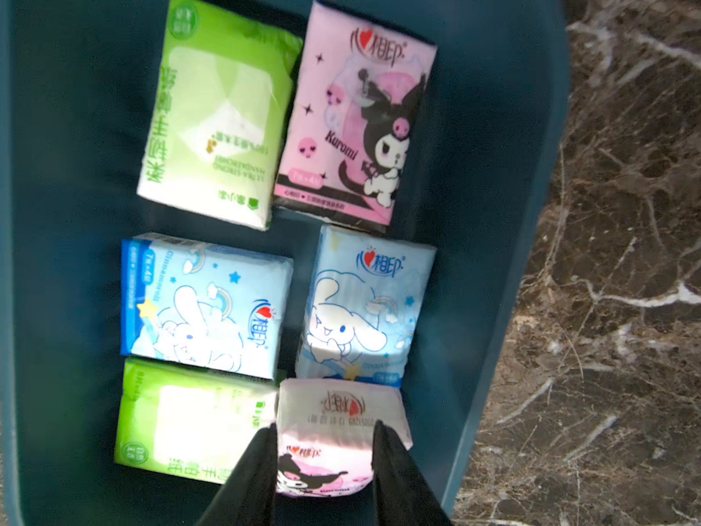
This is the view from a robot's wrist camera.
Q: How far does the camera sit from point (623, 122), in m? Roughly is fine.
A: 0.17 m
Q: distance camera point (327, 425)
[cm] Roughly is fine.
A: 12 cm
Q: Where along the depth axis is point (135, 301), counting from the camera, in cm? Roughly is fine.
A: 12 cm
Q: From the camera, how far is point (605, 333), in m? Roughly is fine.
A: 0.20 m
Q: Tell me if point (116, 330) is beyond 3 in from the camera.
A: Yes
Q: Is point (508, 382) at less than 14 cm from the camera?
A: No
